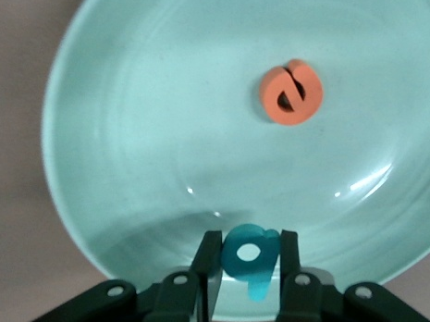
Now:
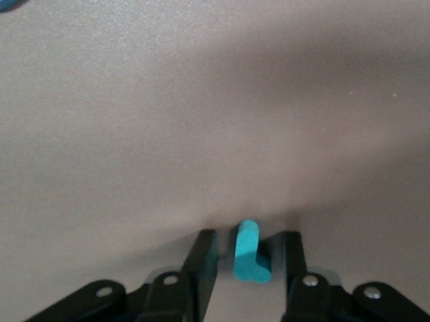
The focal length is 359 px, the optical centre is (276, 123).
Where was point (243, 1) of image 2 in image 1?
out of view
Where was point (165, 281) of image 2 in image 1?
on the gripper
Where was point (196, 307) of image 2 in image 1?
on the gripper
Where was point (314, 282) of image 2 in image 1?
on the gripper
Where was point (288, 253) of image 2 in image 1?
on the gripper
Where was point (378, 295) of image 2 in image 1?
on the gripper
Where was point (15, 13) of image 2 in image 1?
out of view
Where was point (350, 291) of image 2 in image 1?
on the gripper
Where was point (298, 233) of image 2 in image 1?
on the gripper
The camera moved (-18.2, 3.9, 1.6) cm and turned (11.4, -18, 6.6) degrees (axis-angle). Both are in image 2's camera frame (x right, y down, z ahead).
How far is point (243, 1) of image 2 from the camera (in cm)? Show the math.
Match in image 1: out of view, so can't triangulate
Depth: about 13.1 cm
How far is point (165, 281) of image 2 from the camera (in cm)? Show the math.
Match in image 1: it moves with the camera, so can't triangulate
Depth: about 11.6 cm
